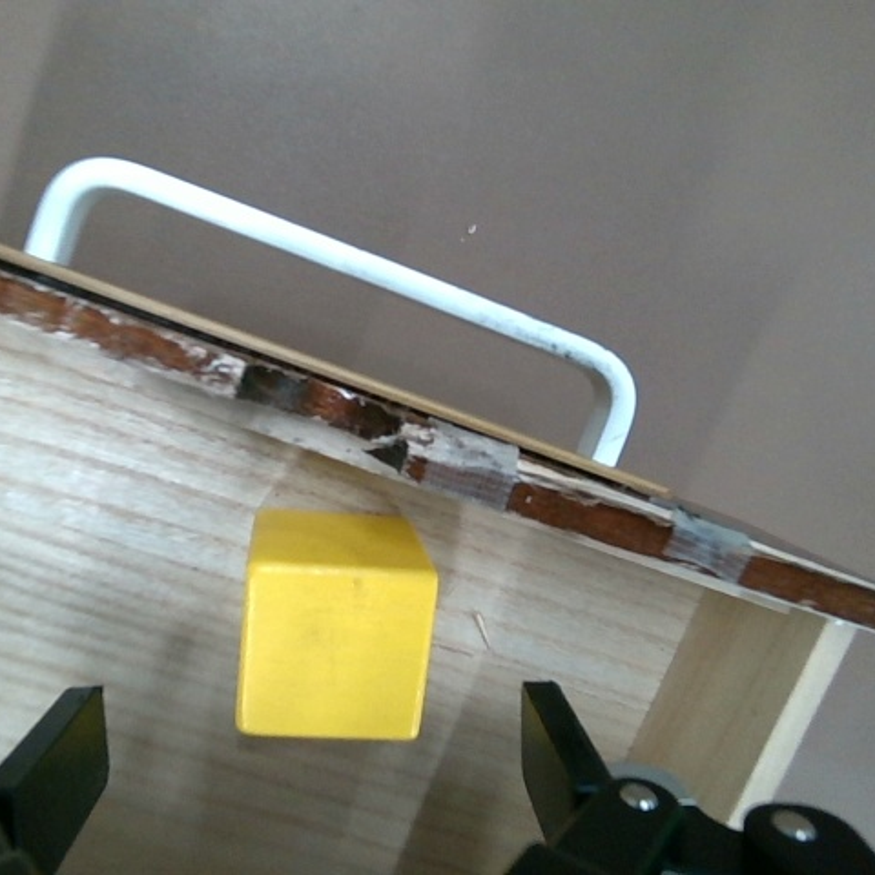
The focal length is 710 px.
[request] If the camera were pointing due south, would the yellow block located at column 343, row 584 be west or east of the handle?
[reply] west
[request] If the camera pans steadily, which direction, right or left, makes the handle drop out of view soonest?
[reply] right
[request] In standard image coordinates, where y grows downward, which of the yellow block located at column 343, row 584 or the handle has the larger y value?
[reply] the yellow block
